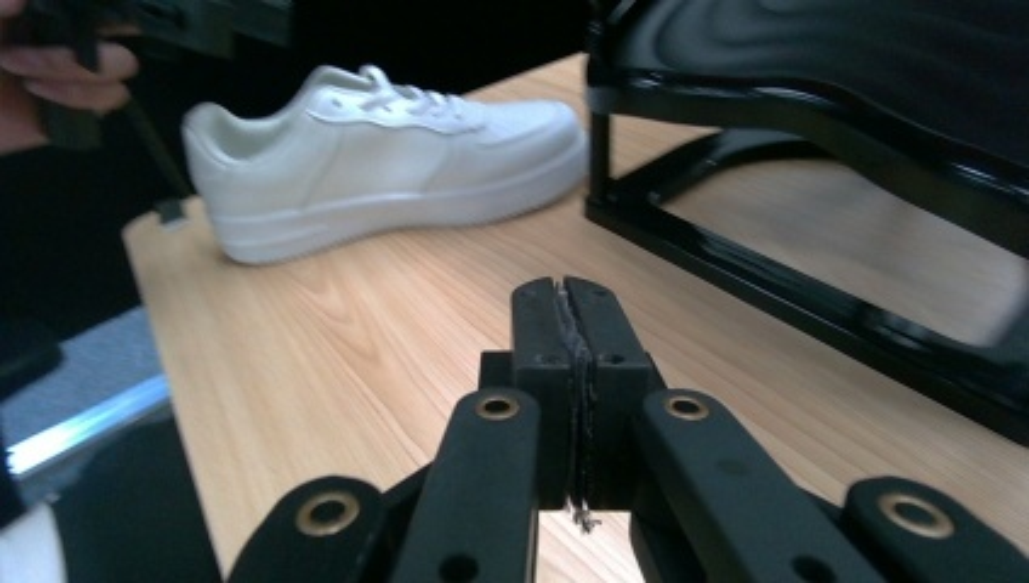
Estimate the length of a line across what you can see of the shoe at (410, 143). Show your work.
Physical size ≈ 25.9 cm
Edge pixels: (194, 184), (573, 113)
Size in the image = √((573 - 194)² + (184 - 113)²) = 386 px
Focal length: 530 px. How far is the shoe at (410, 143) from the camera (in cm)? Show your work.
Depth = focal length × physical size / size in the image = 530 × 25.9 / 386 = 35.6 cm
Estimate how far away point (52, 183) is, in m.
1.013
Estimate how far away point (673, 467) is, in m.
0.062
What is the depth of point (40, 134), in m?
0.303
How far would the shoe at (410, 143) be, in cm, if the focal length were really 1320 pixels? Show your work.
Depth = focal length × physical size / size in the image = 1320 × 25.9 / 386 = 88.6 cm
